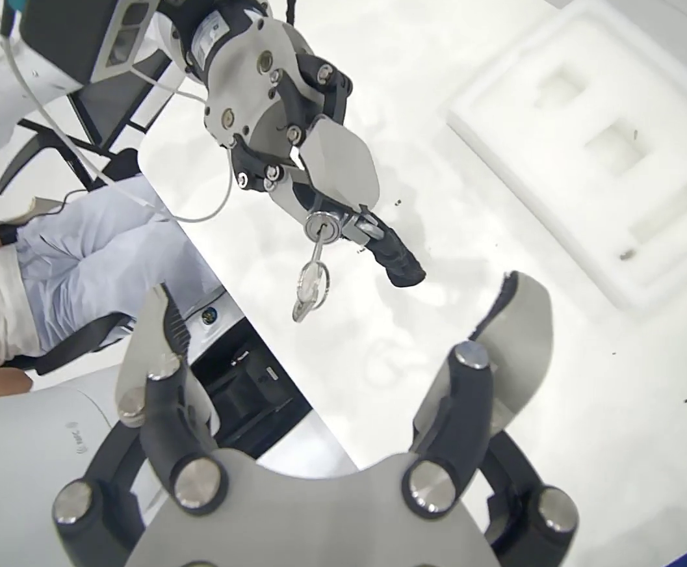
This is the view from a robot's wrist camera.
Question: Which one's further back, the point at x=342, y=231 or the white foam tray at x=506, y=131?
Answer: the white foam tray at x=506, y=131

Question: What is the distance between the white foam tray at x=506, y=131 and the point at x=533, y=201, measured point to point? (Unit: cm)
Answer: approximately 8.9 centimetres

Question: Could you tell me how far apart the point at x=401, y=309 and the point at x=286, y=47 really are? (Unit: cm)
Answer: approximately 33.7 centimetres

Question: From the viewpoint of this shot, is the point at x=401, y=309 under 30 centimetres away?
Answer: no

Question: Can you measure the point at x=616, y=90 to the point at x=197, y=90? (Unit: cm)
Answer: approximately 62.3 centimetres

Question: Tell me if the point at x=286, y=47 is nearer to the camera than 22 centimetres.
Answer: yes

